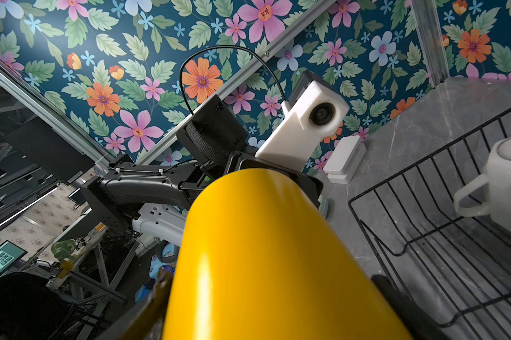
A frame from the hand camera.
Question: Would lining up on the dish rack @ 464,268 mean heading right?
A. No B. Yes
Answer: B

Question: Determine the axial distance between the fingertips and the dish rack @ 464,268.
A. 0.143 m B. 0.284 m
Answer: A

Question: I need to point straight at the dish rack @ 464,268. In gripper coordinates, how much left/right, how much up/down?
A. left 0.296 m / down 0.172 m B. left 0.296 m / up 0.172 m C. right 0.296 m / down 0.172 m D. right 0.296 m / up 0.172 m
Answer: C

